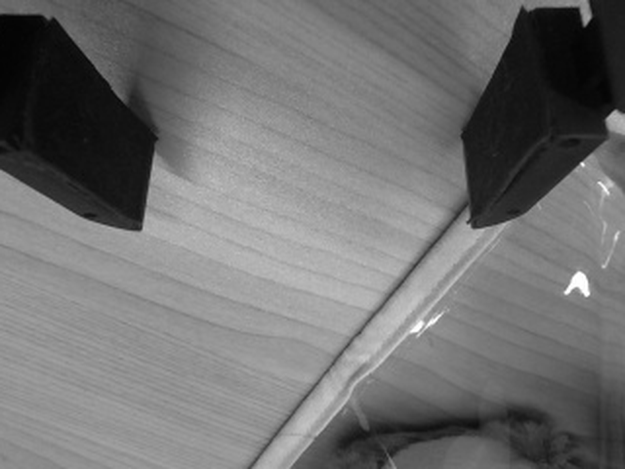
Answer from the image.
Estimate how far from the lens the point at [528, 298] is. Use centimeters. 12.4
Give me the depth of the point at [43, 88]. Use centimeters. 6.5
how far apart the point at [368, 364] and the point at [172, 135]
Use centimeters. 9.1
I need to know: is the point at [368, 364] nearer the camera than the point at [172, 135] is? No
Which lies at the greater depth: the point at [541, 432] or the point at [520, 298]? point at [541, 432]
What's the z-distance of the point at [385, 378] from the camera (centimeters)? 14.3
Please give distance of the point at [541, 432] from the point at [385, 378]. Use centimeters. 6.4
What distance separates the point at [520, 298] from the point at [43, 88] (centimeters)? 12.5
